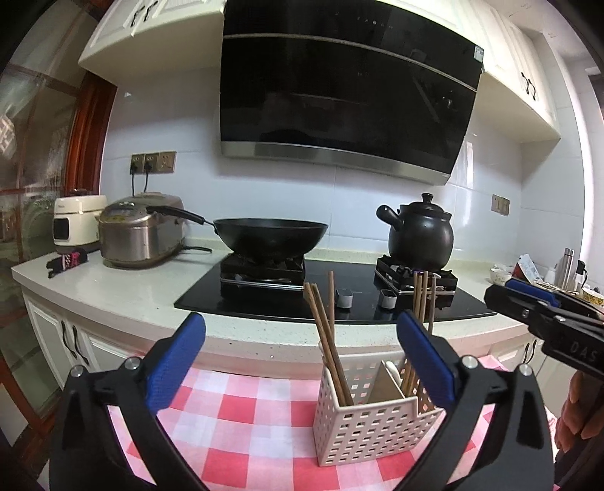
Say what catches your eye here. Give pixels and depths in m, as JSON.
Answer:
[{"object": "black wok", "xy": [270, 238], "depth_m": 0.517}, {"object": "red-and-white checked cloth", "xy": [242, 423], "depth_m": 0.263}]

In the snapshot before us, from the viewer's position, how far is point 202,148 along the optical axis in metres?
0.828

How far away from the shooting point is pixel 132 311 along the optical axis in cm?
34.8

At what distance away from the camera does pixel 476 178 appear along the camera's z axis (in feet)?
2.928

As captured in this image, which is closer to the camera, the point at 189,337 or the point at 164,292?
the point at 189,337

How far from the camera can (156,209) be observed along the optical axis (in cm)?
54.6

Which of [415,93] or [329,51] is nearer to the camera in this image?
[329,51]

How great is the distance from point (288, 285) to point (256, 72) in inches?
25.42

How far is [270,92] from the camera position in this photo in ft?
2.008

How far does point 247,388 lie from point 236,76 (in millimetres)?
823

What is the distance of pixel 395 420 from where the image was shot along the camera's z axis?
18.0 cm

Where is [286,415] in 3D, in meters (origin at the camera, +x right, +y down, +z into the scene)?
(-0.023, 0.256, 0.293)

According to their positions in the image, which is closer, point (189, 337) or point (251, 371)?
point (189, 337)

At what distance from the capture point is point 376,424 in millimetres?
178

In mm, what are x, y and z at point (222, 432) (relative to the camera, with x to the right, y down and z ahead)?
(-110, 259, 239)

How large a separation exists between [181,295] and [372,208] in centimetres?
76.2

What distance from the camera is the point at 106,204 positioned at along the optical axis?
0.719m

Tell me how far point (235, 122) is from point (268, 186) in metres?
0.282
